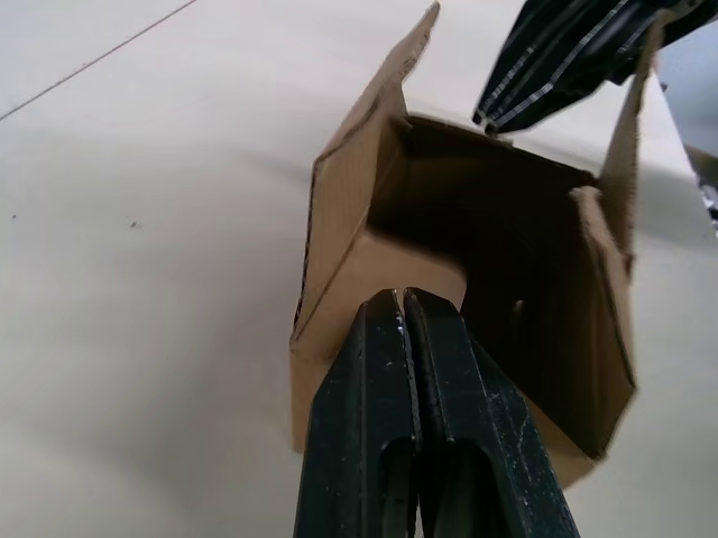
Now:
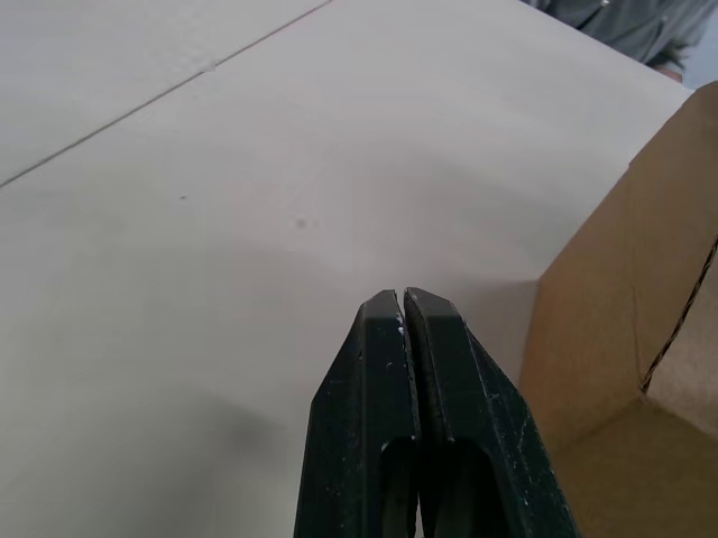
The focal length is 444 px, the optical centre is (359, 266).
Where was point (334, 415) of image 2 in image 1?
on the gripper
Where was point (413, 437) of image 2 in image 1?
on the gripper
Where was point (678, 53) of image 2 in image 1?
out of view
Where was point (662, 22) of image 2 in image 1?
out of view
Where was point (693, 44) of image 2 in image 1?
out of view
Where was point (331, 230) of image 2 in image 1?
[164, 232]
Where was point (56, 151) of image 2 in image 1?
out of view
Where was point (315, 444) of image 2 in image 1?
on the gripper
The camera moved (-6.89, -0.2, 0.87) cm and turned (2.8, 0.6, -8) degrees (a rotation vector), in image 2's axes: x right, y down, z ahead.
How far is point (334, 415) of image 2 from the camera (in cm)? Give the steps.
In image 1: it moves with the camera, so can't triangulate
Depth ~ 6.1 cm
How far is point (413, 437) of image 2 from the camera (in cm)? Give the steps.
In image 1: it moves with the camera, so can't triangulate
Depth ~ 5.8 cm
